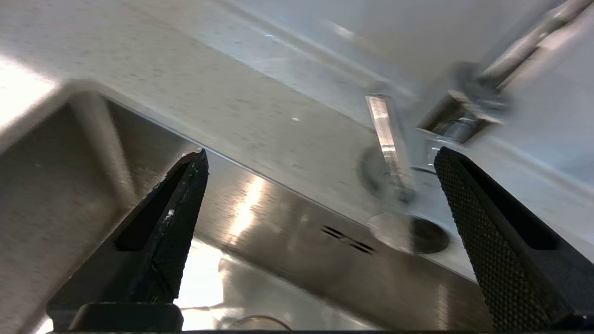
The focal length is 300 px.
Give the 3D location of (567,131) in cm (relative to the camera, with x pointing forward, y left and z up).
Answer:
(24.2, -22.1, 3.3)

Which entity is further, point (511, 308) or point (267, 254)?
point (267, 254)

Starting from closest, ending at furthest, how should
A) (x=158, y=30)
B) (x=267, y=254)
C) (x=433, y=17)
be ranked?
(x=433, y=17), (x=158, y=30), (x=267, y=254)

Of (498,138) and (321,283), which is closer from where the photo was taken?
(498,138)

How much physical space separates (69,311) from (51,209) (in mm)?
291

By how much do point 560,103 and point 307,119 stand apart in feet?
0.646

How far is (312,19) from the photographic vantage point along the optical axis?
0.236 meters

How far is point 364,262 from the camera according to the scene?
0.295 meters

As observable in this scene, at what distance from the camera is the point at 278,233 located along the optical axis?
31.0cm

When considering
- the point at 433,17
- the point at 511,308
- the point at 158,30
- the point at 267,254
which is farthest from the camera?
the point at 267,254

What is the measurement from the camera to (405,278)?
29.2cm

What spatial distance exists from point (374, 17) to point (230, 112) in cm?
13.5

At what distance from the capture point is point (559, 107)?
0.749 feet

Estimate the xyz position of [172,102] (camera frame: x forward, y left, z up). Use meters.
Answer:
(0.244, 0.102, 0.056)

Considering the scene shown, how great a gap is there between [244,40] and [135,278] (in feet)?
0.813

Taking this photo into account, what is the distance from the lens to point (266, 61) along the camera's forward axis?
276 mm

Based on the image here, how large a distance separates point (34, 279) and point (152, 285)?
347 millimetres

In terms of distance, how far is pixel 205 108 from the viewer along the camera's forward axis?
251 millimetres

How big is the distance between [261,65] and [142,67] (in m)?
0.102

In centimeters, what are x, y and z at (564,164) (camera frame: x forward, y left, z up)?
(27.0, -24.2, 0.6)

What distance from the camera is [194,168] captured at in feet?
0.337

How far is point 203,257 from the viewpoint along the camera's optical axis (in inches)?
15.88

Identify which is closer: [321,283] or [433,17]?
[433,17]
